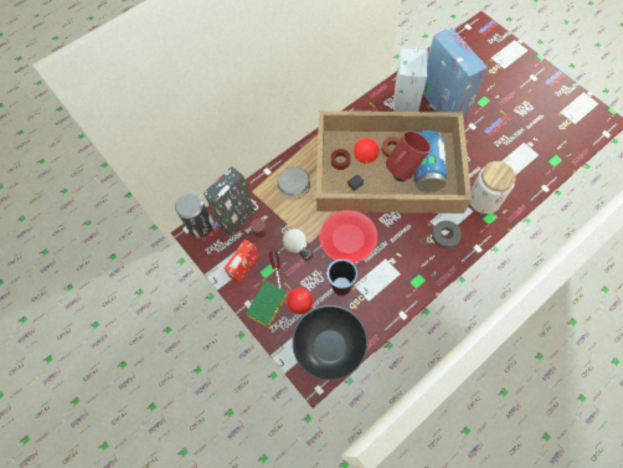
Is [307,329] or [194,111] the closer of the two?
[307,329]

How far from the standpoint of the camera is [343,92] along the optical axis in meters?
2.057

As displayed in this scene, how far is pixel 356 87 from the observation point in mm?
2102

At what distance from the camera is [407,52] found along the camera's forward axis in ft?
4.248

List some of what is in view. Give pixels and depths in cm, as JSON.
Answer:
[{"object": "plate", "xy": [348, 236], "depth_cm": 126.3}, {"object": "cup", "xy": [341, 276], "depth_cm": 121.3}, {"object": "jar", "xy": [432, 165], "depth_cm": 124.3}, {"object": "bulb", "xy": [297, 243], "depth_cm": 121.3}]

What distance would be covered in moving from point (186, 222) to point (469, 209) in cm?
71.0

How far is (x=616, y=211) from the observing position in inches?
24.35

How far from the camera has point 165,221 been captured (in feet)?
6.158

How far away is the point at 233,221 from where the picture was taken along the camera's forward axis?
48.84 inches

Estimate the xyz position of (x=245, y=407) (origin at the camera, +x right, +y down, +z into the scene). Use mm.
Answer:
(-232, 610, 1764)

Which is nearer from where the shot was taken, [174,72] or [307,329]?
[307,329]

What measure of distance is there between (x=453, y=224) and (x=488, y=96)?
0.438m

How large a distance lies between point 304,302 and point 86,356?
111.4cm

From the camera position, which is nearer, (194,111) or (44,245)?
(194,111)

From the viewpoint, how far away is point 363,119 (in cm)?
134.3

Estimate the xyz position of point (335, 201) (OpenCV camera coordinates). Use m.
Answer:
(0.061, -0.080, 1.246)

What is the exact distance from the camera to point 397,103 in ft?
4.493

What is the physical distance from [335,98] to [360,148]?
827 mm
